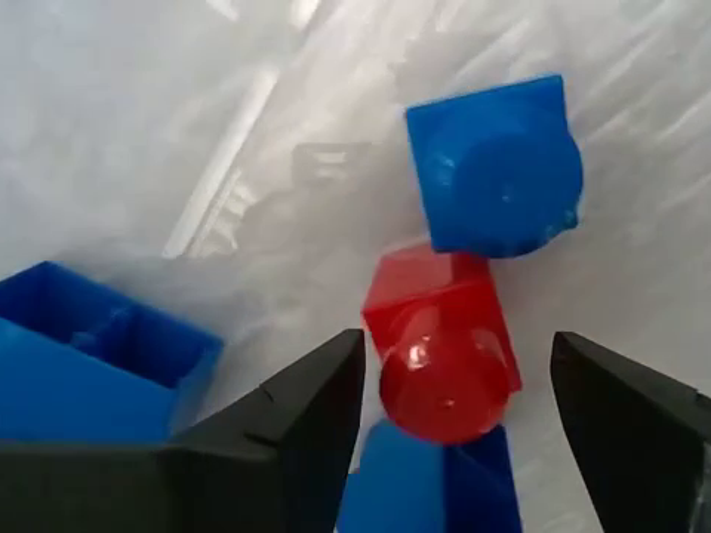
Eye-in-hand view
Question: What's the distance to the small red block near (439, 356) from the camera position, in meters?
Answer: Around 0.085 meters.

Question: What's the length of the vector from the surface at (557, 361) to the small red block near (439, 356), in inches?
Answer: Roughly 1.2 inches.

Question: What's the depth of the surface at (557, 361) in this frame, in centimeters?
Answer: Estimated at 9.7 centimeters.

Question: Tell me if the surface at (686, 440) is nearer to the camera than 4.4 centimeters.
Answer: no

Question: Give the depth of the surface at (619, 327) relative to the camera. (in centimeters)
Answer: 14.8 centimeters.

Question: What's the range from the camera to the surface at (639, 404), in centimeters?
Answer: Estimated at 6.8 centimeters.

